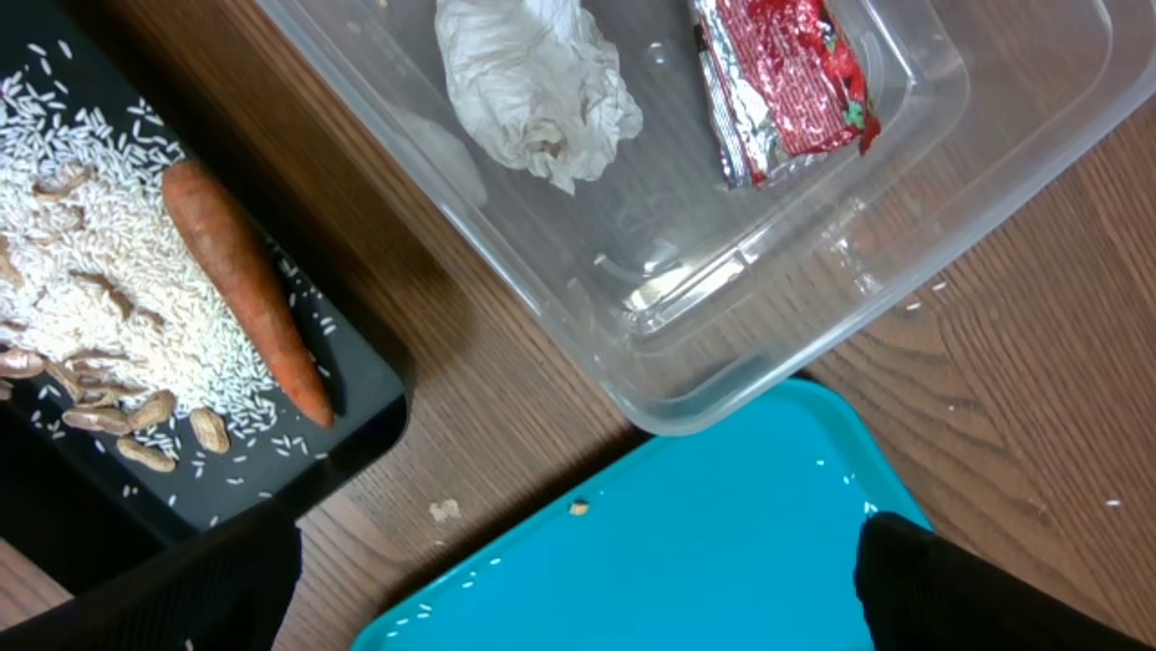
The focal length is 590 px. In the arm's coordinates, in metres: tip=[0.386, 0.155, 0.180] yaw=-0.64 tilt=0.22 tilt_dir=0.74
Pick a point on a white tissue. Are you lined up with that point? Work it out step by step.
White tissue: pixel (548, 109)
Going straight down, the gripper lands at: (563, 311)
Gap right in the picture ≈ -0.006 m
Gap up in the picture ≈ 0.082 m
Picture right, in the arm's axes = (cos(yaw), sin(yaw)) = (cos(-0.64), sin(-0.64)) = (0.802, -0.597)
Picture up, in the arm's axes = (-sin(yaw), cos(yaw)) = (0.597, 0.802)
Move = gap right * picture right + gap up * picture up = -0.006 * (0.802, -0.597) + 0.082 * (0.597, 0.802) = (0.044, 0.069) m
New position = tip + move = (0.386, 0.155) + (0.044, 0.069) = (0.430, 0.224) m
Distance to move = sqrt(0.044^2 + 0.069^2) = 0.082 m
Lined up (within 0.02 m)? 0.082 >= 0.02, so no
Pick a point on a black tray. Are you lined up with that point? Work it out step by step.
Black tray: pixel (69, 480)
Going straight down, the gripper lands at: (563, 311)
Gap right in the picture ≈ -0.240 m
Gap up in the picture ≈ -0.085 m
Picture right, in the arm's axes = (cos(yaw), sin(yaw)) = (cos(-0.64), sin(-0.64)) = (0.802, -0.597)
Picture up, in the arm's axes = (-sin(yaw), cos(yaw)) = (0.597, 0.802)
Move = gap right * picture right + gap up * picture up = -0.240 * (0.802, -0.597) + (-0.085) * (0.597, 0.802) = (-0.243, 0.075) m
New position = tip + move = (0.386, 0.155) + (-0.243, 0.075) = (0.143, 0.230) m
Distance to move = sqrt((-0.243)^2 + 0.075^2) = 0.254 m
Lined up (within 0.02 m)? 0.254 >= 0.02, so no
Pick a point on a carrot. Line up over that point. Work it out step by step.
Carrot: pixel (219, 235)
Going straight down, the gripper lands at: (563, 311)
Gap right in the picture ≈ -0.138 m
Gap up in the picture ≈ 0.034 m
Picture right, in the arm's axes = (cos(yaw), sin(yaw)) = (cos(-0.64), sin(-0.64)) = (0.802, -0.597)
Picture up, in the arm's axes = (-sin(yaw), cos(yaw)) = (0.597, 0.802)
Move = gap right * picture right + gap up * picture up = -0.138 * (0.802, -0.597) + 0.034 * (0.597, 0.802) = (-0.090, 0.110) m
New position = tip + move = (0.386, 0.155) + (-0.090, 0.110) = (0.296, 0.265) m
Distance to move = sqrt((-0.090)^2 + 0.110^2) = 0.142 m
Lined up before the move (within 0.02 m)? 0.142 >= 0.02, so no
